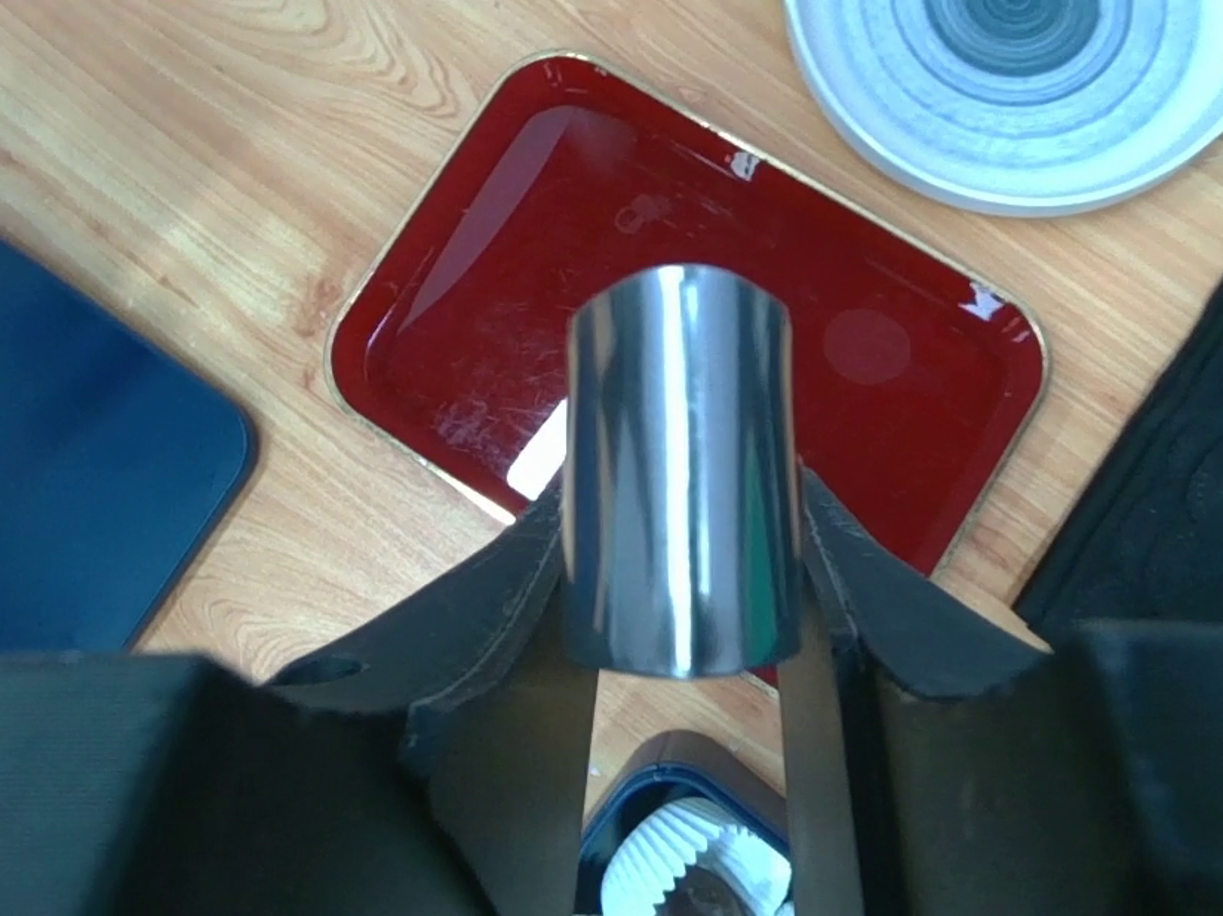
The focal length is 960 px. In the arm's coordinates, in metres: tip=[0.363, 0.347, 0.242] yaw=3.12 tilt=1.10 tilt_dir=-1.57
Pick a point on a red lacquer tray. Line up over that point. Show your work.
Red lacquer tray: at (587, 191)
Spot straight below the gripper: (680, 488)
Offset right in the image: about -0.048 m
Offset up in the image: about 0.140 m
Image right, in the arm's axes = (cos(yaw), sin(yaw)) = (cos(3.12), sin(3.12)) = (-1.000, 0.022)
Image up, in the arm's axes = (-sin(yaw), cos(yaw)) = (-0.022, -1.000)
Move = offset right * image right + offset up * image up = -0.048 * (-1.000, 0.022) + 0.140 * (-0.022, -1.000) = (0.045, -0.141) m
Target = tip + move = (0.363, 0.347) + (0.045, -0.141) = (0.408, 0.206) m
Distance to move = sqrt(0.045^2 + (-0.141)^2) = 0.148 m
Lined up before the move (within 0.02 m)? 0.148 >= 0.02, so no
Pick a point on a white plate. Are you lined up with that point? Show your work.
White plate: at (1056, 9)
Spot straight below the gripper: (680, 488)
Offset right in the image: about 0.140 m
Offset up in the image: about 0.208 m
Image right, in the arm's axes = (cos(yaw), sin(yaw)) = (cos(3.12), sin(3.12)) = (-1.000, 0.022)
Image up, in the arm's axes = (-sin(yaw), cos(yaw)) = (-0.022, -1.000)
Move = offset right * image right + offset up * image up = 0.140 * (-1.000, 0.022) + 0.208 * (-0.022, -1.000) = (-0.145, -0.205) m
Target = tip + move = (0.363, 0.347) + (-0.145, -0.205) = (0.218, 0.142) m
Distance to move = sqrt((-0.145)^2 + (-0.205)^2) = 0.251 m
Lined up (within 0.02 m)? 0.251 >= 0.02, so no
